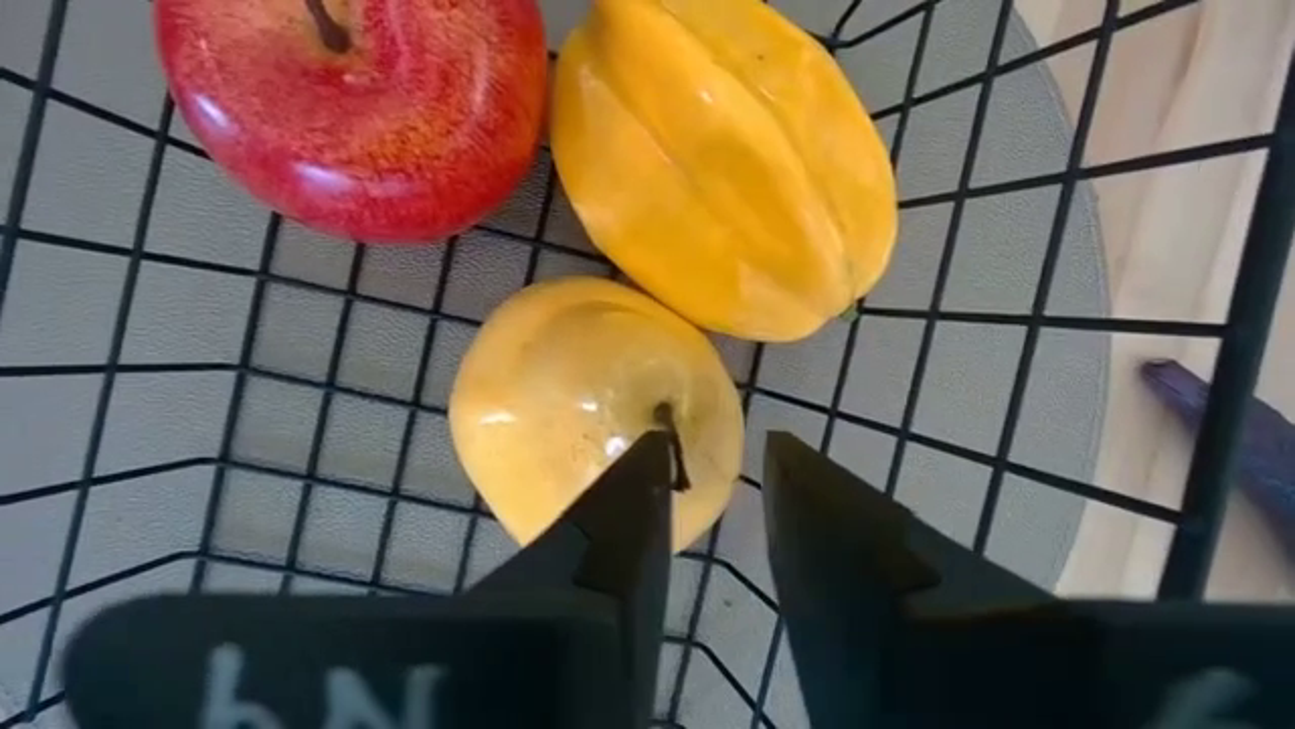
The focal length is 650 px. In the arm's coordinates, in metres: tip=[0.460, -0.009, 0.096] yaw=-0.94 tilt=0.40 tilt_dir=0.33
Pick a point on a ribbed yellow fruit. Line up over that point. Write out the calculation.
Ribbed yellow fruit: at (731, 173)
Where the gripper would land: (680, 451)
Offset right in the picture ≈ 0.012 m
Offset up in the picture ≈ 0.061 m
Picture right, in the arm's axes = (cos(yaw), sin(yaw)) = (cos(-0.94), sin(-0.94)) = (0.590, -0.808)
Picture up, in the arm's axes = (-sin(yaw), cos(yaw)) = (0.808, 0.590)
Move = offset right × picture right + offset up × picture up = 0.012 × (0.590, -0.808) + 0.061 × (0.808, 0.590) = (0.056, 0.026) m
New position = tip + move = (0.460, -0.009) + (0.056, 0.026) = (0.516, 0.017) m
Distance to move = √(0.056² + 0.026²) = 0.062 m
Already lined up (within 0.02 m)? 0.062 ≥ 0.02, so no
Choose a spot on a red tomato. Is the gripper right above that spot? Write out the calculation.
Red tomato: at (357, 102)
Where the gripper would land: (680, 451)
Offset right in the picture ≈ -0.064 m
Offset up in the picture ≈ 0.069 m
Picture right, in the arm's axes = (cos(yaw), sin(yaw)) = (cos(-0.94), sin(-0.94)) = (0.590, -0.808)
Picture up, in the arm's axes = (-sin(yaw), cos(yaw)) = (0.808, 0.590)
Move = offset right × picture right + offset up × picture up = -0.064 × (0.590, -0.808) + 0.069 × (0.808, 0.590) = (0.018, 0.092) m
New position = tip + move = (0.460, -0.009) + (0.018, 0.092) = (0.478, 0.083) m
Distance to move = √(0.018² + 0.092²) = 0.094 m
Lined up (within 0.02 m)? 0.094 ≥ 0.02, so no
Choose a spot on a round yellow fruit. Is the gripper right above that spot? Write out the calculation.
Round yellow fruit: at (557, 414)
Where the gripper would land: (680, 451)
Offset right in the picture ≈ -0.025 m
Offset up in the picture ≈ 0.008 m
Picture right, in the arm's axes = (cos(yaw), sin(yaw)) = (cos(-0.94), sin(-0.94)) = (0.590, -0.808)
Picture up, in the arm's axes = (-sin(yaw), cos(yaw)) = (0.808, 0.590)
Move = offset right × picture right + offset up × picture up = -0.025 × (0.590, -0.808) + 0.008 × (0.808, 0.590) = (-0.008, 0.025) m
New position = tip + move = (0.460, -0.009) + (-0.008, 0.025) = (0.452, 0.016) m
Distance to move = √((-0.008)² + 0.025²) = 0.026 m
Lined up (within 0.02 m)? 0.026 ≥ 0.02, so no
